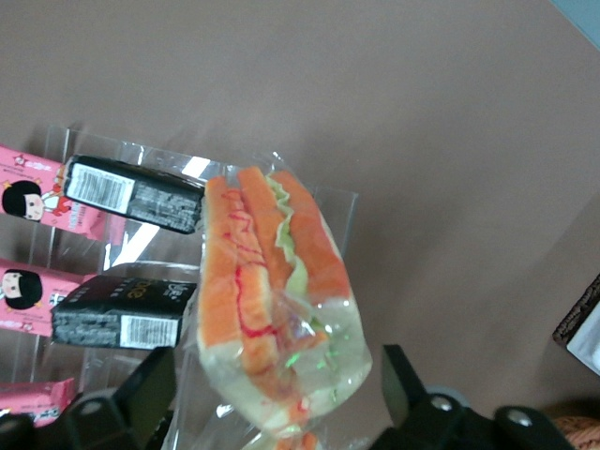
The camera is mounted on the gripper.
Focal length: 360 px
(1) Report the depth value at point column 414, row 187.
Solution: I'd say 36 cm.
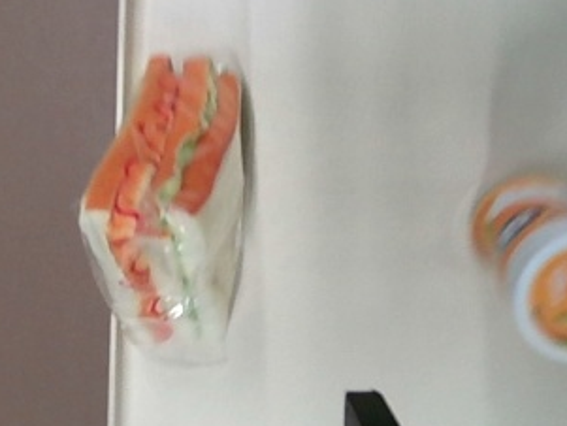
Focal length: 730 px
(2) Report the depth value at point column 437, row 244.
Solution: I'd say 37 cm.
